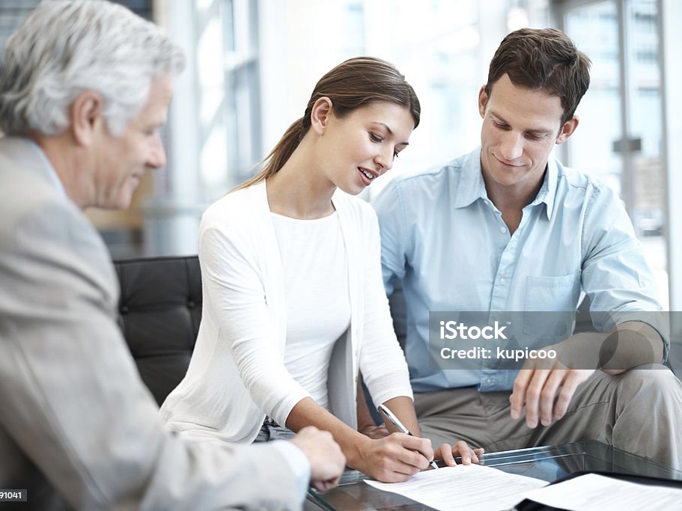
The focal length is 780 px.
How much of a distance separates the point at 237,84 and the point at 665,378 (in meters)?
4.19

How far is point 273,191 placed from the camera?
153 centimetres

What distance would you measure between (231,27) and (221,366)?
4.09 meters

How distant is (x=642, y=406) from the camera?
4.56ft

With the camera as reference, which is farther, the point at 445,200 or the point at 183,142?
the point at 183,142

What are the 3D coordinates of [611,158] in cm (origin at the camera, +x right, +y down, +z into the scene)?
(123, -44, 353)

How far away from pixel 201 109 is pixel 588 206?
3.85 metres

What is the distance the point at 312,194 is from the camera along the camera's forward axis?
1.53 metres

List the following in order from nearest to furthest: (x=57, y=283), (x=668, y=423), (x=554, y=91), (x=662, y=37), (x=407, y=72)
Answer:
1. (x=57, y=283)
2. (x=668, y=423)
3. (x=554, y=91)
4. (x=662, y=37)
5. (x=407, y=72)

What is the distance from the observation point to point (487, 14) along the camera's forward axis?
3.99m

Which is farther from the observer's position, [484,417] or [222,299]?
[484,417]

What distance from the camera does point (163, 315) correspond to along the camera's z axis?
1.95m

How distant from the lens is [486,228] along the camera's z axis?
5.79 feet

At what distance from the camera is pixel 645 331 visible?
147 centimetres

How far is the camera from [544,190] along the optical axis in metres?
1.73

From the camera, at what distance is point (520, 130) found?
63.5 inches

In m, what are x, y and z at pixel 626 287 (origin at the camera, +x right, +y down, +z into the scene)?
(0.60, 0.07, 1.61)

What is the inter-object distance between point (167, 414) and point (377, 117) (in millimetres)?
678

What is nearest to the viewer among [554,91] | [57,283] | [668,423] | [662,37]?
[57,283]

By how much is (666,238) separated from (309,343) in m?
2.05

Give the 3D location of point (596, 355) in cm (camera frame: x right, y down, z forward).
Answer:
(48, 19, 145)

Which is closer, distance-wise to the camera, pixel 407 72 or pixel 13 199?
pixel 13 199

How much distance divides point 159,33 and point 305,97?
3754mm
